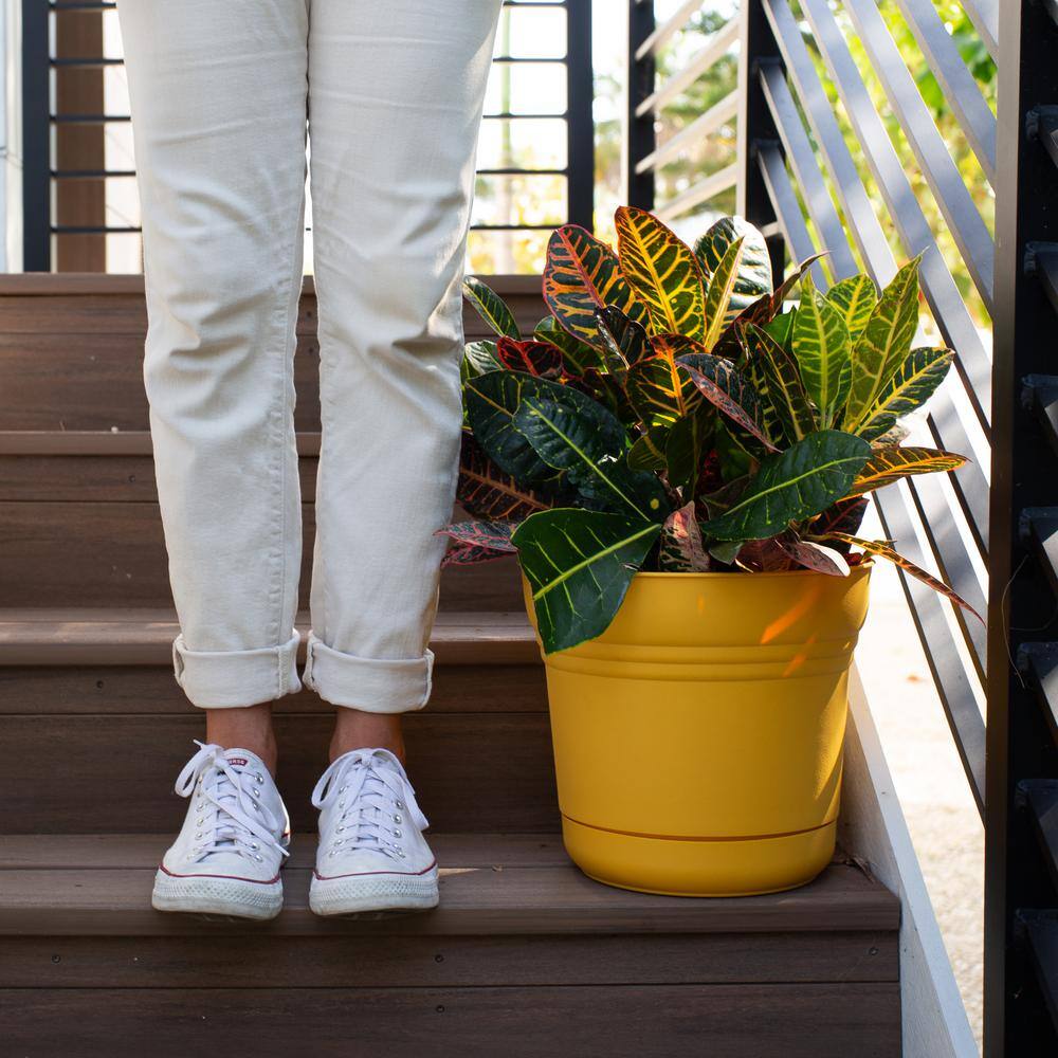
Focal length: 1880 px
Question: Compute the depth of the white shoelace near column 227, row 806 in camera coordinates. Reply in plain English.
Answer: The distance between the lens and the white shoelace near column 227, row 806 is 1.64 m.

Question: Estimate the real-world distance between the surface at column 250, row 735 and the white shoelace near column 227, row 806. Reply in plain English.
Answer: The surface at column 250, row 735 and the white shoelace near column 227, row 806 sit about 0.08 m from each other.

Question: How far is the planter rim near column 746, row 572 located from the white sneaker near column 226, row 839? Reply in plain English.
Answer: The white sneaker near column 226, row 839 lies at a distance from the planter rim near column 746, row 572 of about 0.50 m.

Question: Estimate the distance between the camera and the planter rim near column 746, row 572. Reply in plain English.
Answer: The depth of the planter rim near column 746, row 572 is 1.60 m.

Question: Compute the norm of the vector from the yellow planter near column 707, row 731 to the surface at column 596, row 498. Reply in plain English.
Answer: The 3D distance between the yellow planter near column 707, row 731 and the surface at column 596, row 498 comes to 0.22 m.

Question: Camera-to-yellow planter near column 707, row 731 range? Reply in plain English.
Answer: As far as I can tell, the yellow planter near column 707, row 731 is 1.62 m from the camera.

